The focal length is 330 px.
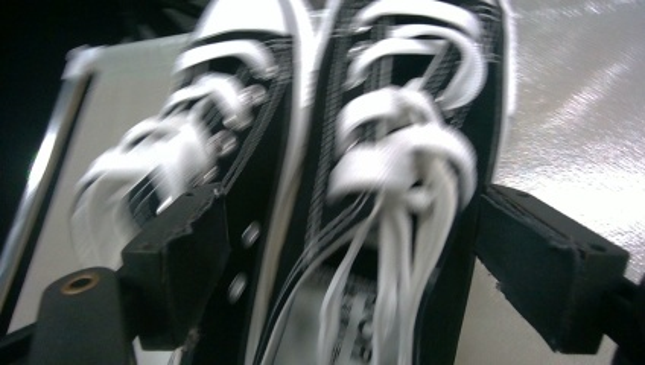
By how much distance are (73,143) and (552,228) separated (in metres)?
0.380

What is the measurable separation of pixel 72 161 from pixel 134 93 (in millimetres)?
87

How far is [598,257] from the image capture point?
6.1 cm

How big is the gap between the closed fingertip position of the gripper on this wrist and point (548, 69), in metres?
0.217

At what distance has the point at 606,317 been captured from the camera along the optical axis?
2.53 inches

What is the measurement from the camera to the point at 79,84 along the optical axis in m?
0.336

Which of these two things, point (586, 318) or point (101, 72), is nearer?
point (586, 318)

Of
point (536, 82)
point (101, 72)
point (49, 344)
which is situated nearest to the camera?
point (49, 344)

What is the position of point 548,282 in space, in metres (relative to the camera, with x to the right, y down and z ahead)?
(0.047, 0.021, 0.068)

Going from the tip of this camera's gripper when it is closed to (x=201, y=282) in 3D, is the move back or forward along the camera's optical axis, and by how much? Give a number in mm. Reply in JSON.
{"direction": "back", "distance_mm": 35}

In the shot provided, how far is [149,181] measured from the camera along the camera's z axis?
0.389ft

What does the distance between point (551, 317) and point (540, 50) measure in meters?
0.243

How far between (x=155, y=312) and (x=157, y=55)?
0.317 meters

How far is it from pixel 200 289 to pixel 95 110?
1.065ft

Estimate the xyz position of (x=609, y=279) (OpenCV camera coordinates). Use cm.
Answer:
(5.5, 1.8, 6.2)

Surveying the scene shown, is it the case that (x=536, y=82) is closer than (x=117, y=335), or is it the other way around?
(x=117, y=335)

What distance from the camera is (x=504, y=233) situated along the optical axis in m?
0.080

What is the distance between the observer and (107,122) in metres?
0.310

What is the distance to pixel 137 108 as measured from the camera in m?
0.305

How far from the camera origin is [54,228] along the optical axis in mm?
292

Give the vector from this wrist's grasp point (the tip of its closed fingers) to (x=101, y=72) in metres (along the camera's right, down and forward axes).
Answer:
(-0.233, -0.118, 0.221)

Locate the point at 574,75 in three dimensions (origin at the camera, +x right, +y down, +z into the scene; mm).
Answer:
(177, -75, 230)

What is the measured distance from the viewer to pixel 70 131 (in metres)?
0.320

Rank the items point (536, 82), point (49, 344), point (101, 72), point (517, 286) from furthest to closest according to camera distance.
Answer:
point (101, 72) → point (536, 82) → point (517, 286) → point (49, 344)

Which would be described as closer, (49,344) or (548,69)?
(49,344)

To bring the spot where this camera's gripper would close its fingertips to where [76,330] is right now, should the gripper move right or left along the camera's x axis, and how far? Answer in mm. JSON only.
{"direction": "left", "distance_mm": 47}
